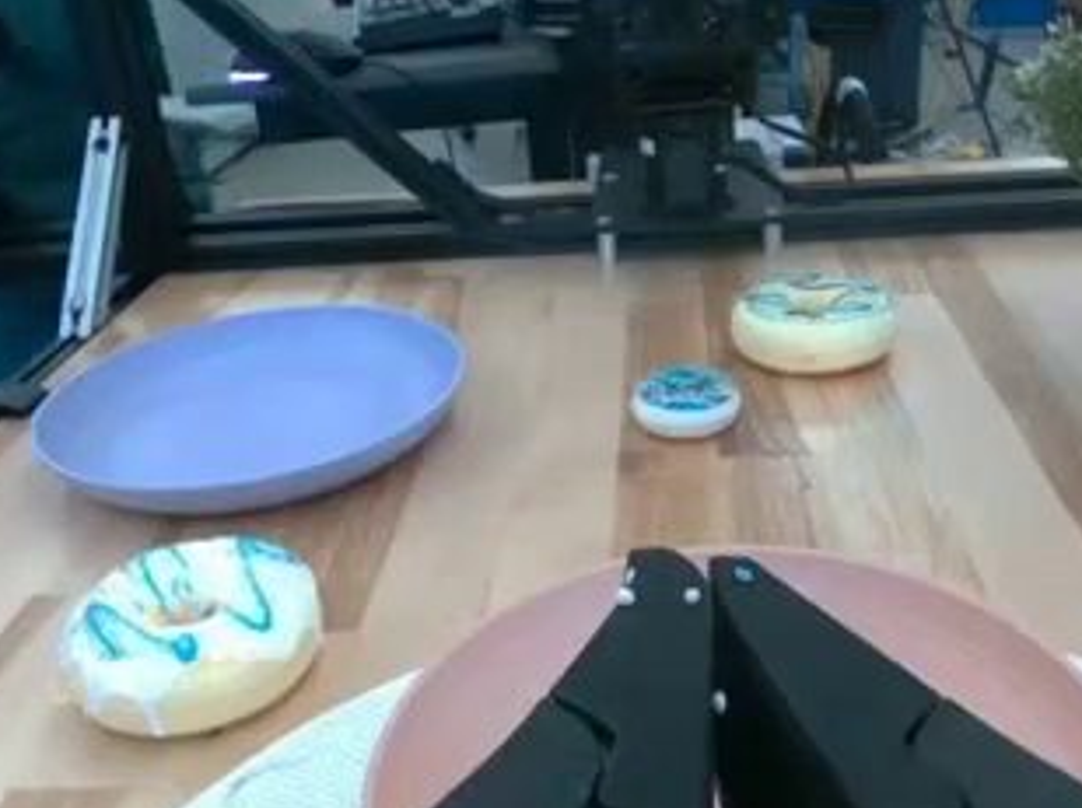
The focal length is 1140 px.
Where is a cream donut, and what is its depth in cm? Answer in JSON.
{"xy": [190, 634], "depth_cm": 35.1}
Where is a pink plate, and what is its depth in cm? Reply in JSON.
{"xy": [978, 659], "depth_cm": 33.0}
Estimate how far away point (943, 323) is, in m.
0.610
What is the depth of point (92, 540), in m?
0.466
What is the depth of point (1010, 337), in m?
0.590
